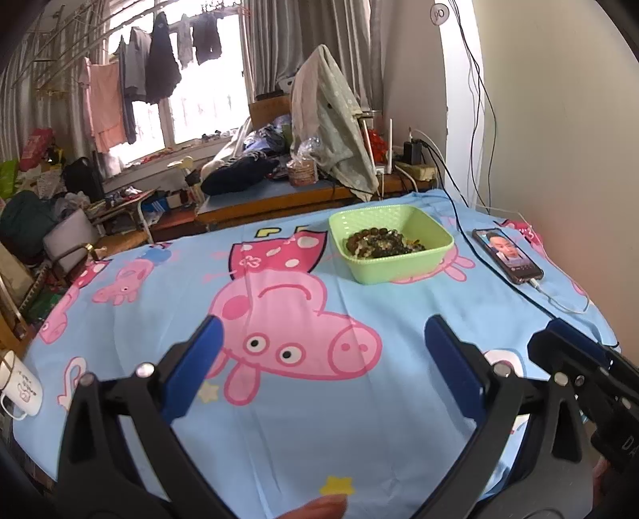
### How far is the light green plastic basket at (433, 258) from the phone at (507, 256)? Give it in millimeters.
Approximately 167 mm.

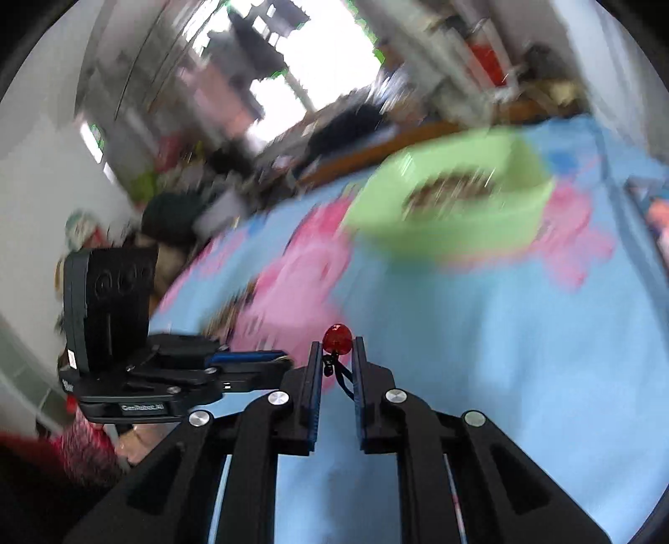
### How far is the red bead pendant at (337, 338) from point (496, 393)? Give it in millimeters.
Approximately 89 mm.

